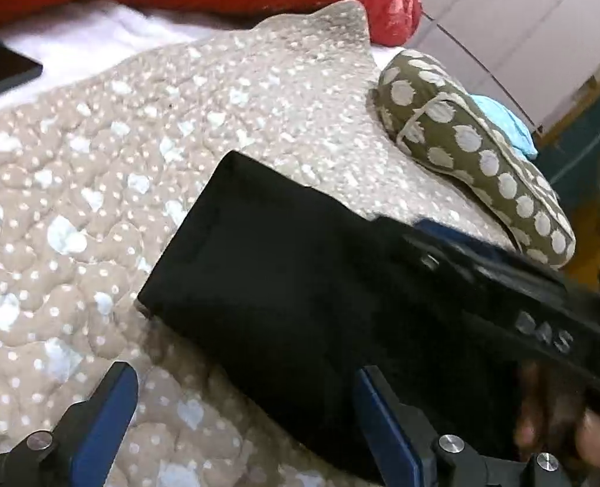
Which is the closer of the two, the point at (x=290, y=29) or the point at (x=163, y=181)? The point at (x=163, y=181)
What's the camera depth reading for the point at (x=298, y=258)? 174 millimetres
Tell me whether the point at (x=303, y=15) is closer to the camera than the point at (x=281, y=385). No
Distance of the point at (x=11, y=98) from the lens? 158 millimetres
